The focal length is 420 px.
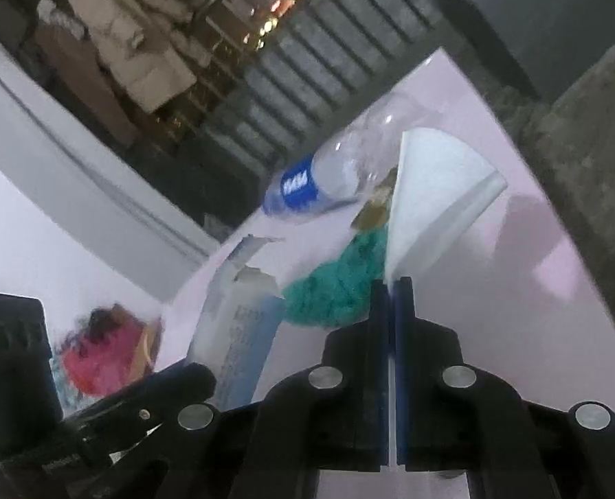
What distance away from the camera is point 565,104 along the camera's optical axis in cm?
91.6

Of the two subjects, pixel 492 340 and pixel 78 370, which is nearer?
pixel 492 340

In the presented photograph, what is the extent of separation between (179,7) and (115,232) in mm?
1379

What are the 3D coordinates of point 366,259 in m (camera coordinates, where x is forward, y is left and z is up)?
(0.325, -0.045, -0.008)

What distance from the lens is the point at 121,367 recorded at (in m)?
1.374

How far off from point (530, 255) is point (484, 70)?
138.7 cm

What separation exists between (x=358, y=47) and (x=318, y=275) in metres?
2.325

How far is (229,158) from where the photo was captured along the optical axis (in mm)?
2784

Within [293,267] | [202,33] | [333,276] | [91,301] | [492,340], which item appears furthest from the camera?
[202,33]

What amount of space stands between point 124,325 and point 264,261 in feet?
3.779

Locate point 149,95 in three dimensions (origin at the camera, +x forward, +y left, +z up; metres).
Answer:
(1.893, 0.811, 0.720)

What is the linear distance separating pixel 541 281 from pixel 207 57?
2307mm

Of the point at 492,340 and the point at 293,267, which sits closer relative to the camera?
the point at 492,340

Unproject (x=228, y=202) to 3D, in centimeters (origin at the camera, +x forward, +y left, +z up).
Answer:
(260.1, 49.7, 27.9)

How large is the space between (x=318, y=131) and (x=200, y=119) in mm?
774

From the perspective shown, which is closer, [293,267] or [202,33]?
[293,267]

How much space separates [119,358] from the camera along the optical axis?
4.540 feet

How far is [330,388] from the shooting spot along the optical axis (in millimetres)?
84

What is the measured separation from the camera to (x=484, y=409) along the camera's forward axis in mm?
71

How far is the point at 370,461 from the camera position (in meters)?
0.073

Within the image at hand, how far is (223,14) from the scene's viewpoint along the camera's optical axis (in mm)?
2192

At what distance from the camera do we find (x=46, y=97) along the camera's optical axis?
1.319m

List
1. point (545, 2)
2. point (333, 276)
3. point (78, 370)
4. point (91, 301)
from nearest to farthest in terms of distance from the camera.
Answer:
point (333, 276), point (545, 2), point (78, 370), point (91, 301)
